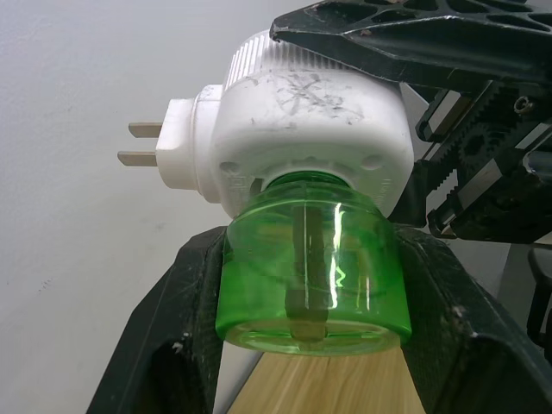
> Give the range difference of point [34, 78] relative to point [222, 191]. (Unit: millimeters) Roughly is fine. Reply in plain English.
Something like 107 mm.
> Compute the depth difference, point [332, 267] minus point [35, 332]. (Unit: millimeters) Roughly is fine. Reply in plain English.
Around -147 mm, I think.
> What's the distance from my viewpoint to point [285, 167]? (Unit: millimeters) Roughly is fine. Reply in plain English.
Depth: 82 mm.
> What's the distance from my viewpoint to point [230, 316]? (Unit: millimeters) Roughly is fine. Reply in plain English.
Estimated at 67 mm.
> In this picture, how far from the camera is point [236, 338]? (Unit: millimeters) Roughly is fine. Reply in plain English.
Depth: 73 mm.
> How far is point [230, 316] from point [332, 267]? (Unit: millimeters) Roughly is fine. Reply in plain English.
About 22 mm, straight-line.
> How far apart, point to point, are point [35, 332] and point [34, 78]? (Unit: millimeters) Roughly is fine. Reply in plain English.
Approximately 158 mm.
